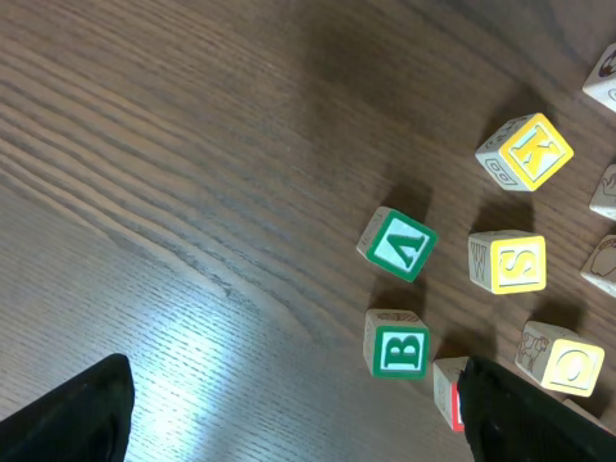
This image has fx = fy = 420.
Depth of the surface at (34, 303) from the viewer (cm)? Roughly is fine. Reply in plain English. The camera sees the surface at (34, 303) at a depth of 25 centimetres.
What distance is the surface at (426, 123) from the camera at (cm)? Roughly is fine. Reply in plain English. The image puts the surface at (426, 123) at a depth of 25 centimetres.
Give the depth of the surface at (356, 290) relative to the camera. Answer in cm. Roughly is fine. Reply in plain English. The surface at (356, 290) has a depth from the camera of 26 centimetres.
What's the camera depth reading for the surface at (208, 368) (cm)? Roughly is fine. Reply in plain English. The surface at (208, 368) is at a depth of 26 centimetres.
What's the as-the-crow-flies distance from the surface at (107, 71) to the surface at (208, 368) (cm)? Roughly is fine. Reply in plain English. The estimated distance from the surface at (208, 368) to the surface at (107, 71) is 19 centimetres.
